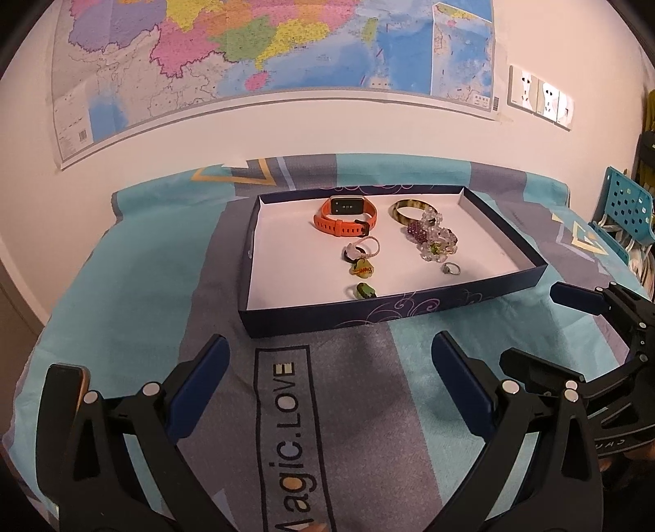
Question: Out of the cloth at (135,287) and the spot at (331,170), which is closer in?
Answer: the cloth at (135,287)

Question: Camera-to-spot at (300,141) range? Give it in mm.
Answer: 369 mm

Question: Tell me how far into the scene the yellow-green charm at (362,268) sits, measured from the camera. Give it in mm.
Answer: 223 mm

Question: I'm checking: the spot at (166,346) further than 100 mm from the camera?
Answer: yes

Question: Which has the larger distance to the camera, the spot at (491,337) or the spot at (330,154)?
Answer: the spot at (330,154)

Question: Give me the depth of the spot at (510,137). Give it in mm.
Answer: 368 mm

